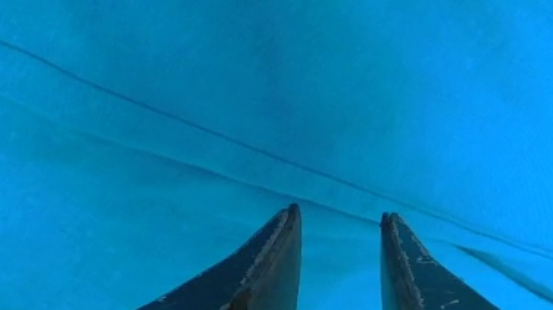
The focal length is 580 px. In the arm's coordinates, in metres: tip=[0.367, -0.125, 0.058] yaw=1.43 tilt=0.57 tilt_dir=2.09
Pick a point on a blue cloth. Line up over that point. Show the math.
Blue cloth: at (183, 15)
Going straight down, the gripper lands at: (281, 143)
Offset right in the image ≈ -0.025 m
Offset up in the image ≈ 0.045 m
Image right, in the arm's axes = (cos(yaw), sin(yaw)) = (cos(1.43), sin(1.43)) = (0.140, 0.990)
Image up, in the arm's axes = (-sin(yaw), cos(yaw)) = (-0.990, 0.140)
Move = offset right × image right + offset up × image up = -0.025 × (0.140, 0.990) + 0.045 × (-0.990, 0.140) = (-0.048, -0.018) m
Goal = tip + move = (0.367, -0.125) + (-0.048, -0.018) = (0.319, -0.143) m
Distance to move = √((-0.048)² + (-0.018)²) = 0.051 m
Already lined up (within 0.02 m)? 0.051 ≥ 0.02, so no
